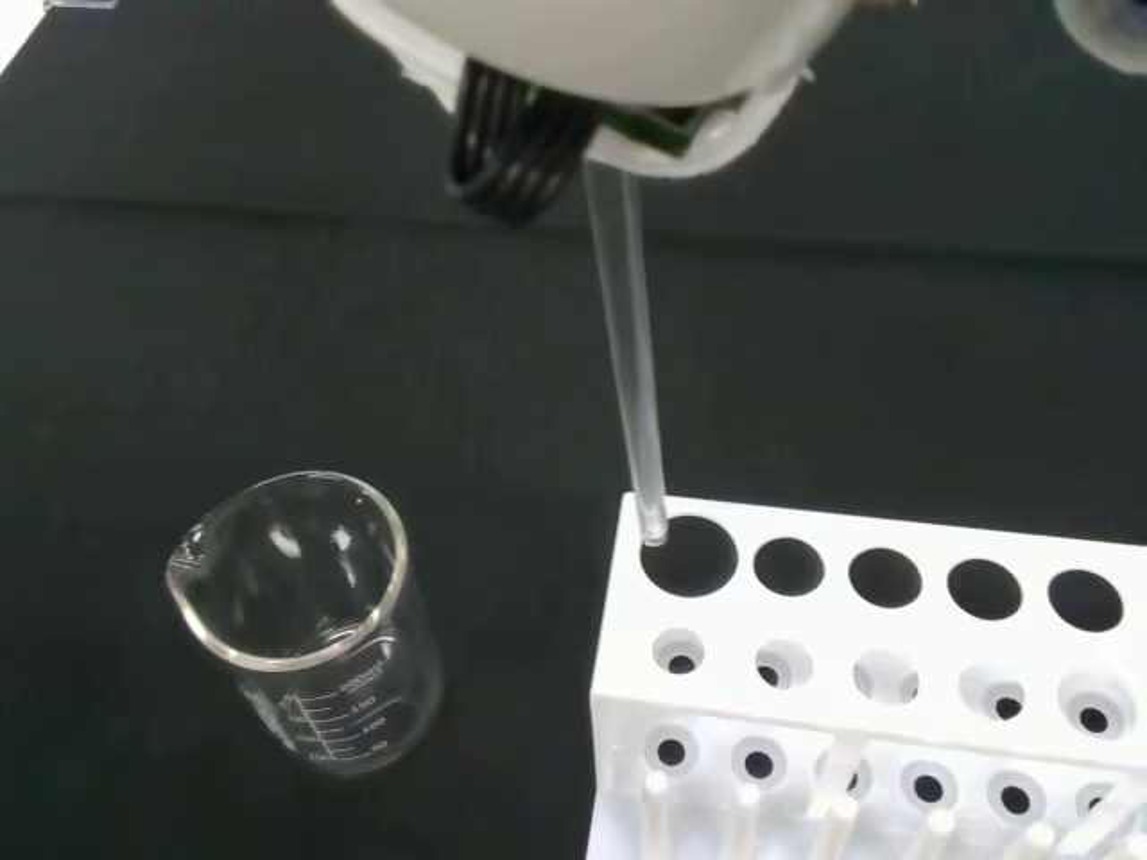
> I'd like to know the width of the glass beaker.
6 cm
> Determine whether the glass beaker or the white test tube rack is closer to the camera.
the white test tube rack
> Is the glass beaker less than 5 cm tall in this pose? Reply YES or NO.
NO
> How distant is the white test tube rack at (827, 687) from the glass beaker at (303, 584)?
18 cm
